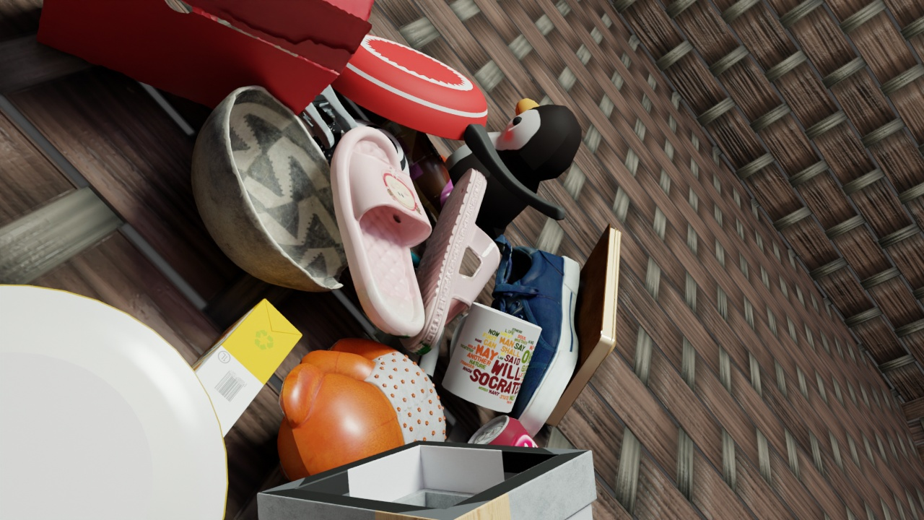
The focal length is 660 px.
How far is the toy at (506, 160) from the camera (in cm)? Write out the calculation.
Edges: (565, 106), (492, 238)
Real span across the line of sight ~ 19.7 cm
Apparent span = sqrt((565 - 492)**2 + (238 - 106)**2) = 151 px
Distance from the camera = focal length * real span / apparent span = 660 * 19.7 / 151 = 86.1 cm
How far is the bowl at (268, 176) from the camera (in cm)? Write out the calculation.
Edges: (252, 86), (289, 288)
Real span across the line of sight ~ 17.3 cm
Apparent span = sqrt((289 - 252)**2 + (288 - 86)**2) = 205 px
Distance from the camera = focal length * real span / apparent span = 660 * 17.3 / 205 = 55.7 cm
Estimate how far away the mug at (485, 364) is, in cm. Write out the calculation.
Edges: (505, 312), (471, 403)
Real span across the line of sight ~ 10.0 cm
Apparent span = sqrt((505 - 471)**2 + (403 - 312)**2) = 97 px
Distance from the camera = focal length * real span / apparent span = 660 * 10.0 / 97 = 68.0 cm
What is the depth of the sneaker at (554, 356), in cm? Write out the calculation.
Edges: (537, 249), (531, 434)
Real span across the line of sight ~ 21.9 cm
Apparent span = sqrt((537 - 531)**2 + (434 - 249)**2) = 185 px
Distance from the camera = focal length * real span / apparent span = 660 * 21.9 / 185 = 78.1 cm
